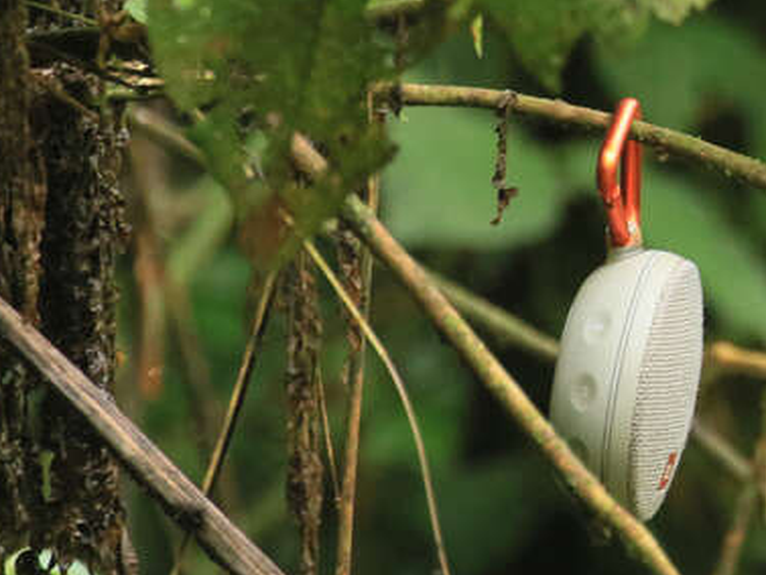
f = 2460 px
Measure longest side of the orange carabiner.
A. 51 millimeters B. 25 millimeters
A.
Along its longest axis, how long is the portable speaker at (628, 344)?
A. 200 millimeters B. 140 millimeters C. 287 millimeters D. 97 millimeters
B.
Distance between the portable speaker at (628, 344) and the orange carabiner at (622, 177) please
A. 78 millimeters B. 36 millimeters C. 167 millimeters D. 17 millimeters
A.
